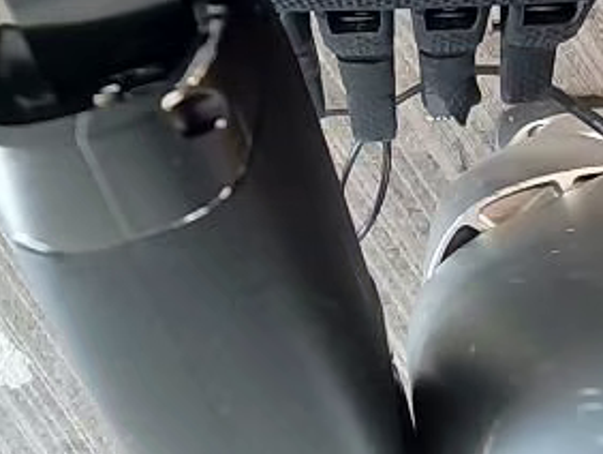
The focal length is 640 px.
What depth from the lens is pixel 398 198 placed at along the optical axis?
2.014ft

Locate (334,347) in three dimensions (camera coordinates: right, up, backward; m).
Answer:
(0.004, -0.013, -0.072)

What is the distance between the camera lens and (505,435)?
0.316 feet

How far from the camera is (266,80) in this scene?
6.3 centimetres

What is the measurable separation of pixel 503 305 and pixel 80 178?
8.3 cm

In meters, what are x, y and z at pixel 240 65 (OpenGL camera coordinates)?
(-0.006, 0.015, -0.060)

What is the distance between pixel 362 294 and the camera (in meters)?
0.08

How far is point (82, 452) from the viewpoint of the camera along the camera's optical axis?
2.578ft

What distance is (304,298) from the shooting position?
0.225 ft

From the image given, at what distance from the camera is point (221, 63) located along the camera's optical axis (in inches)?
2.31

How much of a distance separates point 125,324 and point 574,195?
0.11 metres

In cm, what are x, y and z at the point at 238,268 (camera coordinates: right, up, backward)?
(-0.6, -0.4, -6.5)

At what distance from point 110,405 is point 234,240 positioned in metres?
0.03

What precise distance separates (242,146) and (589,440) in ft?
0.20

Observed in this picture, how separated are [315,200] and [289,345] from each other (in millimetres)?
16

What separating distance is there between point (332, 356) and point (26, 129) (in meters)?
0.04

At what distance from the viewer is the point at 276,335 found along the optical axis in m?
0.07

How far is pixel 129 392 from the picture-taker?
0.07m
